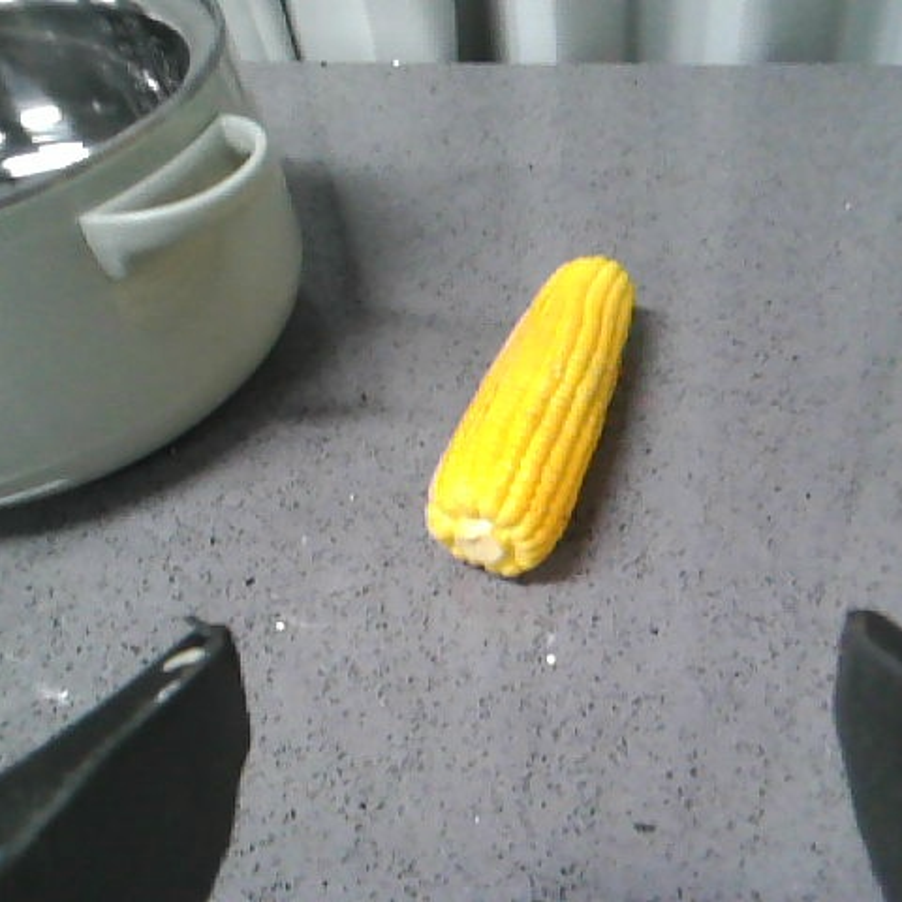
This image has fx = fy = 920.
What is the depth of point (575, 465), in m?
0.329
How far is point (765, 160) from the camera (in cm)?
51.4
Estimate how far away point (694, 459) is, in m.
0.367
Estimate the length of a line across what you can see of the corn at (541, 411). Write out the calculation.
Real span ≈ 4.8 cm
Opposite edges: (480, 386), (598, 435)
Apparent span = √((598 − 480)² + (435 − 386)²) = 128 px
